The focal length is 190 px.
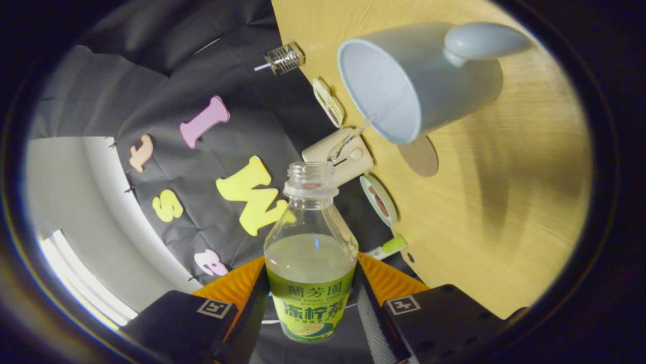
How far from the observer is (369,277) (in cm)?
9.9

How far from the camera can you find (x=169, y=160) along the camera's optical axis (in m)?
0.753

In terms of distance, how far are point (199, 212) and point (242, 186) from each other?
33.0 centimetres

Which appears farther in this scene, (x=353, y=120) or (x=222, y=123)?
(x=222, y=123)

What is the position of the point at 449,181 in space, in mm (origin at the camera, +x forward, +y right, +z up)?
(241, 191, -1)

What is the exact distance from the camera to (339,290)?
0.331 feet

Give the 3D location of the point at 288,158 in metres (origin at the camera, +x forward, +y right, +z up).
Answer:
(0.748, -0.136, 0.108)

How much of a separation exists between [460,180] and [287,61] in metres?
0.569

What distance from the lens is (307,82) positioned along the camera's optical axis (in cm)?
66.2

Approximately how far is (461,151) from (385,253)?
496 mm

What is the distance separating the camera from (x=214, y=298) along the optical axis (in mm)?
67

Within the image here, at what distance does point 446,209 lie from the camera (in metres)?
0.280

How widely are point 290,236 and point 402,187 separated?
15.12 inches

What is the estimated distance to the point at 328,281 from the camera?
0.095 meters

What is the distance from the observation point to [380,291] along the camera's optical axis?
83mm

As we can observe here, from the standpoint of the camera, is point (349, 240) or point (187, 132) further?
point (187, 132)

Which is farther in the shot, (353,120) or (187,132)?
(187,132)
